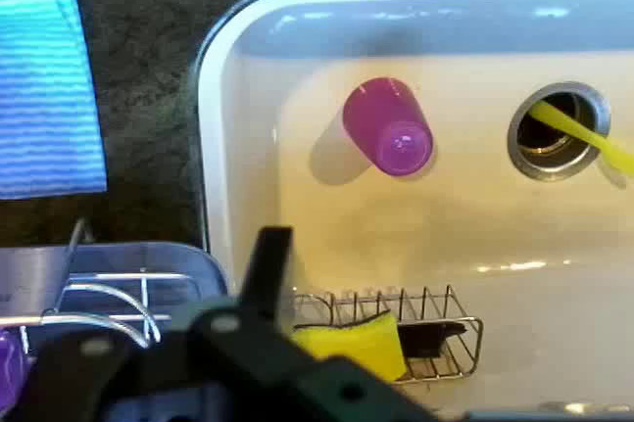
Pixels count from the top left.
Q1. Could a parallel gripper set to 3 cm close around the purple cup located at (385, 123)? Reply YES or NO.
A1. NO

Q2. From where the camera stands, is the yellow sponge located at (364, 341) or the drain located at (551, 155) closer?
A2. yellow sponge

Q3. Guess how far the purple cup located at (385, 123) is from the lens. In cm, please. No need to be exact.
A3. 63

